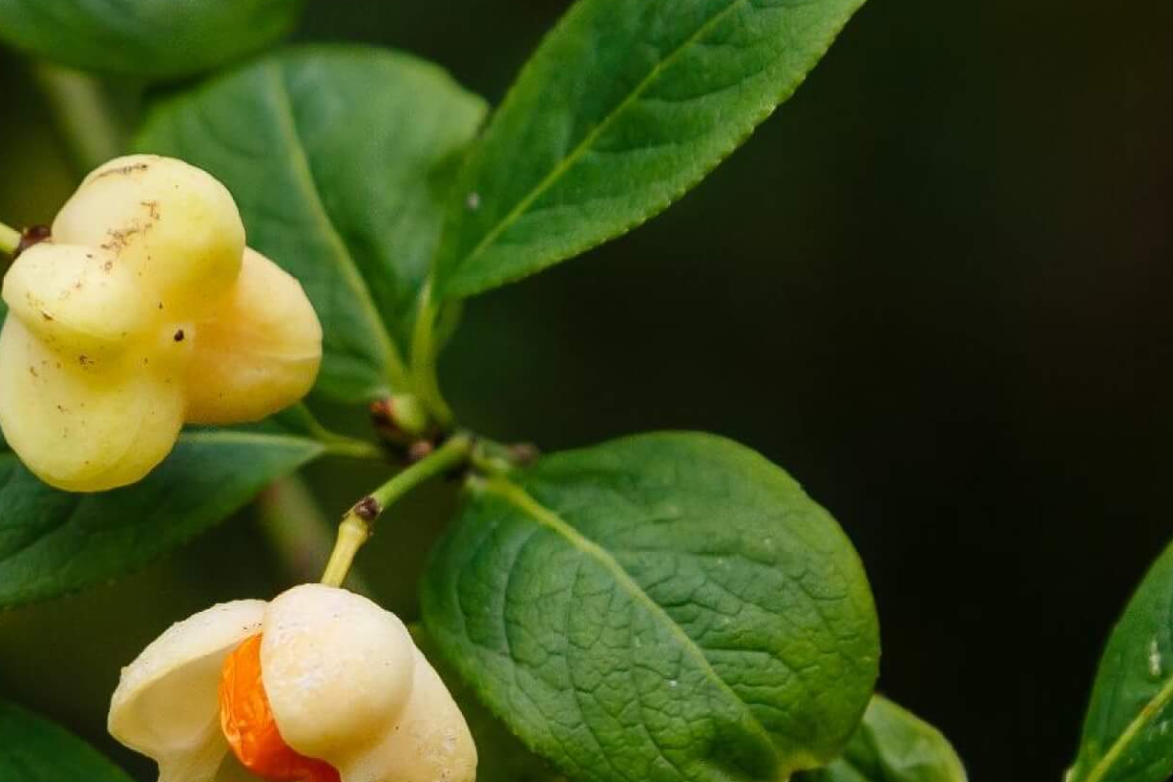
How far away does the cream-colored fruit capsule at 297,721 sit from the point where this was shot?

14.2 cm

